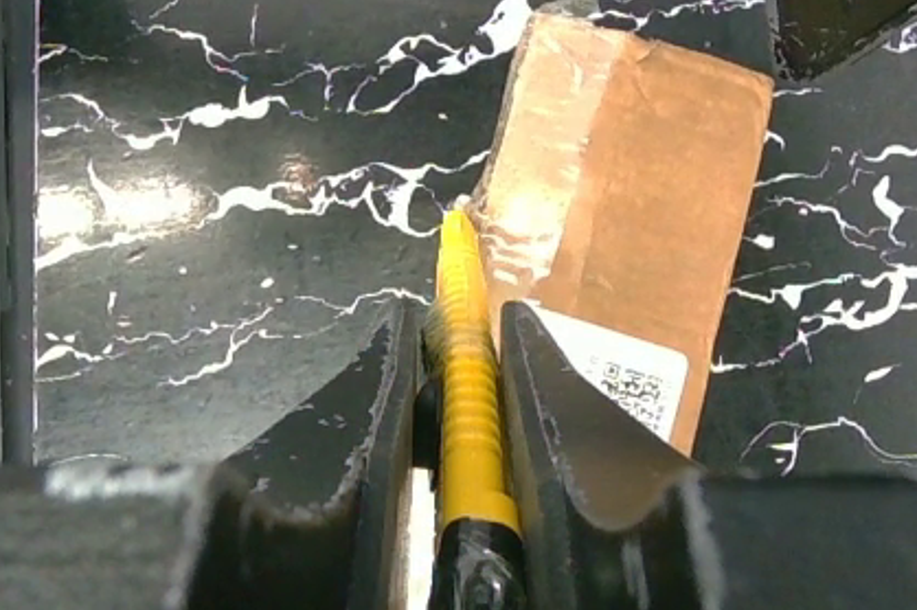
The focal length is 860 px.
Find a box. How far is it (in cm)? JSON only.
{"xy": [615, 191], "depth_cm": 23.5}
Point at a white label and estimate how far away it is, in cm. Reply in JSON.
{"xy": [639, 374], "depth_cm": 22.3}
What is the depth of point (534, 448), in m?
0.084
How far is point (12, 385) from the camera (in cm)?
29.4
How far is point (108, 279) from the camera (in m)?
0.301
